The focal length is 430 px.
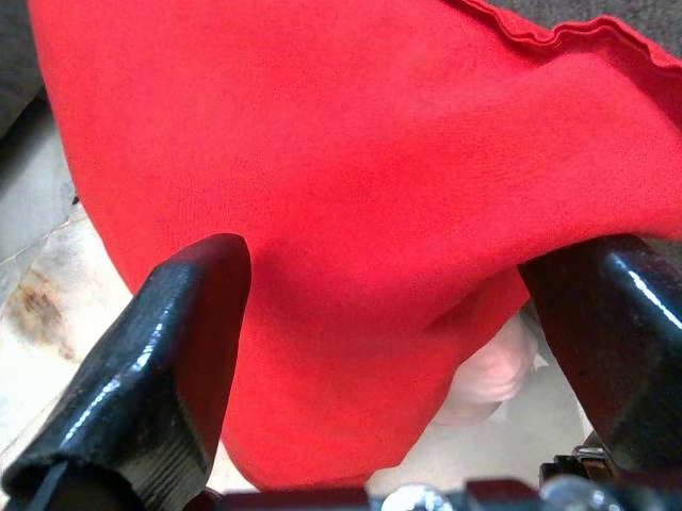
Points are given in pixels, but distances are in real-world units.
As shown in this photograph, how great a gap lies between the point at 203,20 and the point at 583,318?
12.9cm

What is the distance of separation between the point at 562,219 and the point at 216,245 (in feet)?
0.206

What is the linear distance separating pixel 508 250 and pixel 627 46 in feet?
0.145

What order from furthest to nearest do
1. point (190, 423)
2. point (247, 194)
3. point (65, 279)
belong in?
point (65, 279) > point (247, 194) > point (190, 423)

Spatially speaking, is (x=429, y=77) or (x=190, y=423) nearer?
(x=190, y=423)

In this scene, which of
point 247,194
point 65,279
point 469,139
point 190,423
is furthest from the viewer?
point 65,279

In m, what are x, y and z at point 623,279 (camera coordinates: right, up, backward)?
(0.043, -0.005, -0.063)

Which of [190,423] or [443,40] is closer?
[190,423]

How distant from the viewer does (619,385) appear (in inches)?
2.58

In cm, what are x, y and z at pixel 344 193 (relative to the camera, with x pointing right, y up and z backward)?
(0.2, 1.3, -9.8)

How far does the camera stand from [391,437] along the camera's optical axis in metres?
0.164

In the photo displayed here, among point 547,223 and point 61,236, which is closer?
point 547,223

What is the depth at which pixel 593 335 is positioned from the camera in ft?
0.229

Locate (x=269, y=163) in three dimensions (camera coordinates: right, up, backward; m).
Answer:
(-0.017, 0.022, -0.110)

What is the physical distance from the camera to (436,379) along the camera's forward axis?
0.126 meters

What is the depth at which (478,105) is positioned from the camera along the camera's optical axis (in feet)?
0.281

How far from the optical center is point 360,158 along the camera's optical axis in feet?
0.316

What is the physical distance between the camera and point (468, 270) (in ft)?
0.269

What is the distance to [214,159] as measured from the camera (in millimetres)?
121

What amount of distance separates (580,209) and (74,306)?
879 millimetres

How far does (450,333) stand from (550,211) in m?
0.042

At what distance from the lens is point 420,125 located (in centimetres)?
9.1

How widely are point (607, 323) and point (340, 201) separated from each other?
0.188 ft
